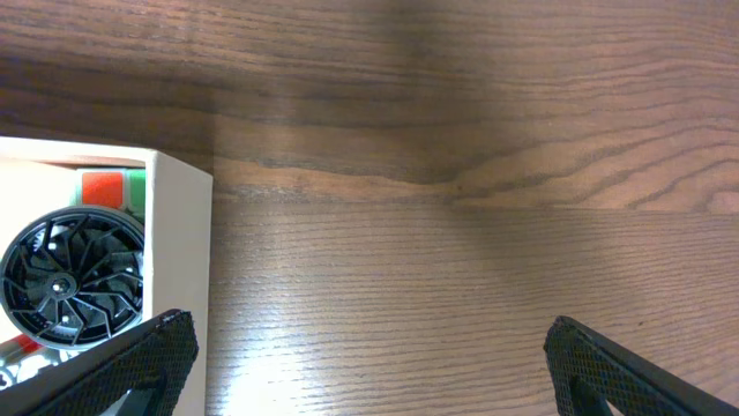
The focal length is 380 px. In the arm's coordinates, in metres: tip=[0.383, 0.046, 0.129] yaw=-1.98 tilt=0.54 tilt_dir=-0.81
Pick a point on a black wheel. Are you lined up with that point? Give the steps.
Black wheel: at (73, 259)
Where the gripper would land: (315, 278)
Offset right in the image ≈ -0.093 m
Offset up in the image ≈ 0.019 m
Image right, in the arm's axes = (cos(yaw), sin(yaw)) = (cos(-1.98), sin(-1.98)) = (-0.398, -0.917)
Image up, in the arm's axes = (-sin(yaw), cos(yaw)) = (0.917, -0.398)
Move = offset right · image right + offset up · image up = -0.093 · (-0.398, -0.917) + 0.019 · (0.917, -0.398) = (0.054, 0.078) m
New position = tip + move = (0.383, 0.046) + (0.054, 0.078) = (0.437, 0.124) m
Distance to move = √(0.054² + 0.078²) = 0.095 m
Lined up (within 0.02 m)? 0.095 ≥ 0.02, so no
